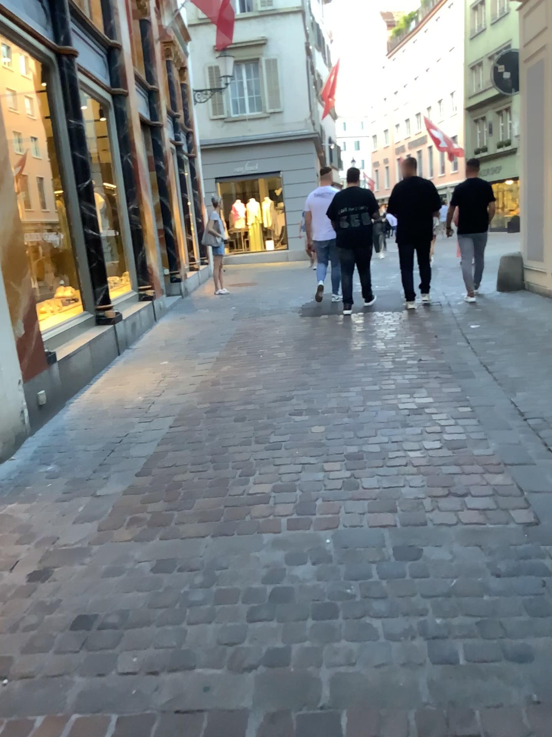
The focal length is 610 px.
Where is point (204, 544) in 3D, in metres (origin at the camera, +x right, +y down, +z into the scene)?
(-0.29, 0.74, 2.46)

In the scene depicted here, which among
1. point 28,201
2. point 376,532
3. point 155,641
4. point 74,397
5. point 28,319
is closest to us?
point 155,641

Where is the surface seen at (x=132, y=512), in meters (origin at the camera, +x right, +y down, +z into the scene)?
(-0.66, 0.70, 2.82)

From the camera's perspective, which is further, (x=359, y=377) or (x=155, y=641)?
(x=359, y=377)

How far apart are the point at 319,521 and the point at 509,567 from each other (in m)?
0.77

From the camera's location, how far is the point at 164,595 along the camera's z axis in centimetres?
215

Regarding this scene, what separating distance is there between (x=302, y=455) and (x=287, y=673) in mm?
1607

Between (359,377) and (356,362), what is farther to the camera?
(356,362)

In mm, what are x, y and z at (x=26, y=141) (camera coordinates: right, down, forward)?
(-1819, -1601, 4449)

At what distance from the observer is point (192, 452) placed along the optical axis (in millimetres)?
3500

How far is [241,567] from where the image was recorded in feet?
7.43

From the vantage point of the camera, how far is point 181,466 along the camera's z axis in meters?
3.31

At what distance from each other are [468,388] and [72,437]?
2.65m

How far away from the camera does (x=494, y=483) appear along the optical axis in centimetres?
273

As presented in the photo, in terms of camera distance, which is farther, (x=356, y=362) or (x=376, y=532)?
(x=356, y=362)

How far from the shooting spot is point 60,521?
283cm

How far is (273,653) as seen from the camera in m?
1.80

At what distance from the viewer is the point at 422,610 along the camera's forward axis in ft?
6.33

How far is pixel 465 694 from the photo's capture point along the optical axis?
1.59m

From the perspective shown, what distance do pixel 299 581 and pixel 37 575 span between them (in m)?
1.05

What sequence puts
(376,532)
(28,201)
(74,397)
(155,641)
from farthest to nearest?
(74,397) > (28,201) > (376,532) > (155,641)

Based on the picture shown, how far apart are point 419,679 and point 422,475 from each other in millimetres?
1308

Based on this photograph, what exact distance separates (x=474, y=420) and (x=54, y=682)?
2.57 meters
